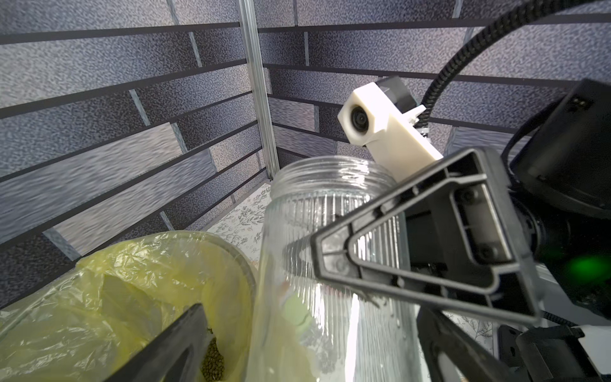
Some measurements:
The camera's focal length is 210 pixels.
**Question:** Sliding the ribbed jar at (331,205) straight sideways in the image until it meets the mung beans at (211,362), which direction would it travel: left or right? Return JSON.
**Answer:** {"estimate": "left"}

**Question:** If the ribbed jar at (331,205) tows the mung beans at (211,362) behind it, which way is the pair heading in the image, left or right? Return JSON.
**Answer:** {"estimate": "right"}

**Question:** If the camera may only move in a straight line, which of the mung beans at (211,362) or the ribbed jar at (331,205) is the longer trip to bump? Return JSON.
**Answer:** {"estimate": "the mung beans"}

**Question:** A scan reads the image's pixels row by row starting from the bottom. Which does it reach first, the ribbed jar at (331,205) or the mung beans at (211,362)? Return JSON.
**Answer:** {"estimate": "the mung beans"}

